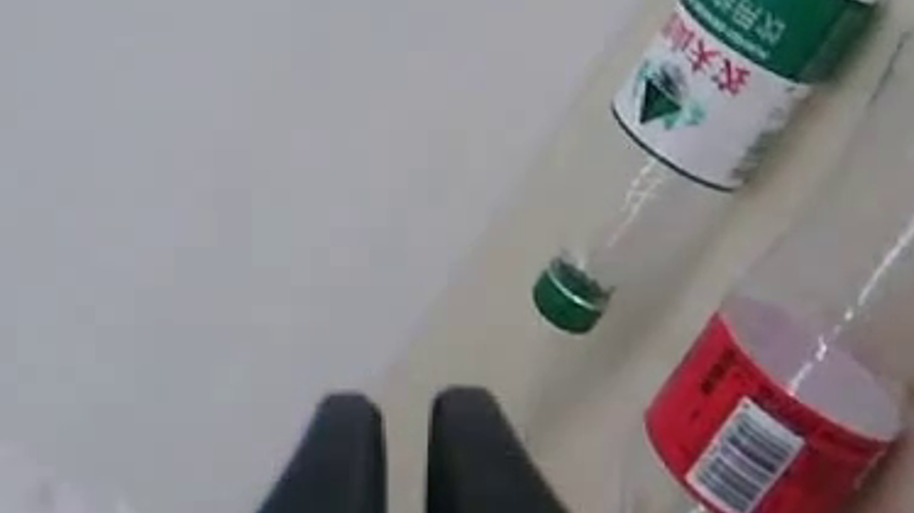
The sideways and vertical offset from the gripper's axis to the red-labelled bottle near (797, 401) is 11.7 centimeters to the right and 11.8 centimeters down.
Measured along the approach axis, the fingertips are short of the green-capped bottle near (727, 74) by 35.1 centimeters.
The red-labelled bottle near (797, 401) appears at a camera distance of 35.2 centimeters.
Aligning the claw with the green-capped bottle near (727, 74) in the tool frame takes 13.1 centimeters to the right and 6.3 centimeters down.
